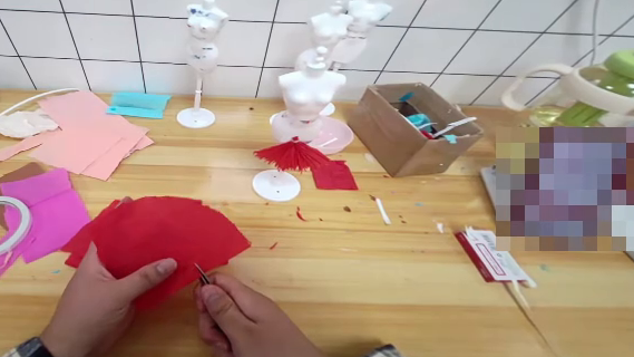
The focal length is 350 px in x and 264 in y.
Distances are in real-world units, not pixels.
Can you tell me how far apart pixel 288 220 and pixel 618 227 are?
34.3 cm

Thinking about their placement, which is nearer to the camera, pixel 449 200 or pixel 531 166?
pixel 531 166

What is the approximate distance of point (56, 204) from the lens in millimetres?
364

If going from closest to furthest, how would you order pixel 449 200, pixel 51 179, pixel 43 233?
pixel 43 233
pixel 51 179
pixel 449 200

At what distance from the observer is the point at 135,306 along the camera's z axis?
0.295 m

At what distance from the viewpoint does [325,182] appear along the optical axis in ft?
1.653

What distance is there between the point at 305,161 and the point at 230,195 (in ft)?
0.420

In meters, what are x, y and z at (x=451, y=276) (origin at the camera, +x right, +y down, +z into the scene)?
(0.134, 0.134, 0.464)

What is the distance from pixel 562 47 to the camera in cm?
62.8

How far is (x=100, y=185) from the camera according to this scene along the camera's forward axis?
1.315 ft

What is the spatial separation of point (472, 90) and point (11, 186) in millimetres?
771

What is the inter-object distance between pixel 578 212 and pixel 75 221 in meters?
0.558

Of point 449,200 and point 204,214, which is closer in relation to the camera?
point 204,214

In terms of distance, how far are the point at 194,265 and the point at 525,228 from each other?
378mm

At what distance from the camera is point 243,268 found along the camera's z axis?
15.23 inches

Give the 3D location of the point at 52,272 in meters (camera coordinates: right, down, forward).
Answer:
(-0.266, 0.132, 0.321)

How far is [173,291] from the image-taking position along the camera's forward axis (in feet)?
0.995

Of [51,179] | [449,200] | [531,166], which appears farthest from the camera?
[449,200]

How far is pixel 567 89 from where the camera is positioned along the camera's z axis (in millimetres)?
525

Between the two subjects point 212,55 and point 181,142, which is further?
point 181,142

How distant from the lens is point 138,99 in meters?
0.518

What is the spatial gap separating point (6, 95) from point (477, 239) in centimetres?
74.3

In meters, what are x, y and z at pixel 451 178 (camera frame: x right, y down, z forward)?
(0.182, -0.006, 0.581)
